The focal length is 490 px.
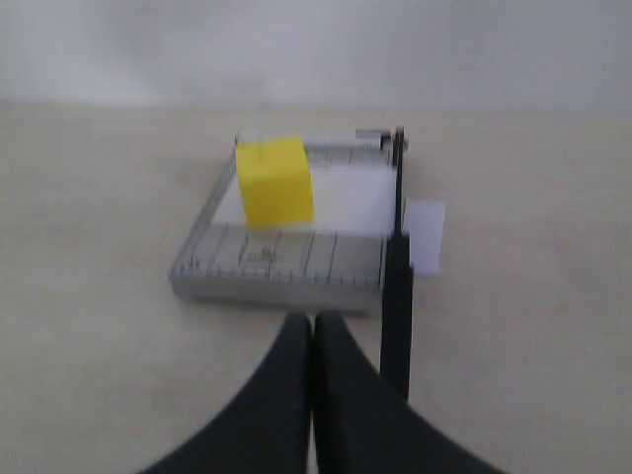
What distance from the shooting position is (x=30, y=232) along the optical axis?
1.688 ft

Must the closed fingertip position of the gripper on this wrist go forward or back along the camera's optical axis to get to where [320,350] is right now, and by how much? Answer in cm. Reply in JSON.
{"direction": "back", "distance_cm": 2.5}

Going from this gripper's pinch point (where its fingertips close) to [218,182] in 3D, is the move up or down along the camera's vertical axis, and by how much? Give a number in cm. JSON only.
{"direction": "up", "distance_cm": 6.7}

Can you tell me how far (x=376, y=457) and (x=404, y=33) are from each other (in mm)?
584

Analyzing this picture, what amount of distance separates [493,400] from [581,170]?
0.306m

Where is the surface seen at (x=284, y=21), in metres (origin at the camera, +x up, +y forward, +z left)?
(0.238, 0.597, 0.036)

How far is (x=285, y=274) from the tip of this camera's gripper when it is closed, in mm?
271

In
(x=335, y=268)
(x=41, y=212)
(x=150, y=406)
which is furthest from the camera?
(x=41, y=212)

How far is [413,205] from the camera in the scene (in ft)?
1.645

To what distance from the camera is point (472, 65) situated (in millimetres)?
594

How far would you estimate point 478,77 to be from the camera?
60.2cm

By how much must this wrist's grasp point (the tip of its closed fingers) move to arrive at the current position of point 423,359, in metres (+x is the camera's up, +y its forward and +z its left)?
(-0.075, 0.242, -0.081)

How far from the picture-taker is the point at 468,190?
51.5 cm

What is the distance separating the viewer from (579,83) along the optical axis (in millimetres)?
586

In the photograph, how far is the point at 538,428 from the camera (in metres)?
0.318

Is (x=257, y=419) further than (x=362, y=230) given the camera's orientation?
No

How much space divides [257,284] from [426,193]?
22.1 cm

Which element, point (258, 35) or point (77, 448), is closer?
point (77, 448)

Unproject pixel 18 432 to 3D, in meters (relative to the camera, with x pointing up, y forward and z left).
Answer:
(-0.151, 0.343, 0.207)

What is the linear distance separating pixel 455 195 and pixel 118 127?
464mm

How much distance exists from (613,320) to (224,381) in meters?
0.298

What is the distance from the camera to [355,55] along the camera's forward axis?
2.008ft

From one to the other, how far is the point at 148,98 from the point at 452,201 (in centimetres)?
46.7

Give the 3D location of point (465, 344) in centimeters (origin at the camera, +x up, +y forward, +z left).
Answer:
(-9.7, 37.0, -11.4)

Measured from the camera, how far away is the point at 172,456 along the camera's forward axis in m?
0.062

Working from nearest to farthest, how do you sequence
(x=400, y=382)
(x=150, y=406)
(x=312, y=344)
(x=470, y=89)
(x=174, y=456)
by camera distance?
(x=174, y=456), (x=312, y=344), (x=400, y=382), (x=150, y=406), (x=470, y=89)

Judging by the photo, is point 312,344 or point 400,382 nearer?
point 312,344
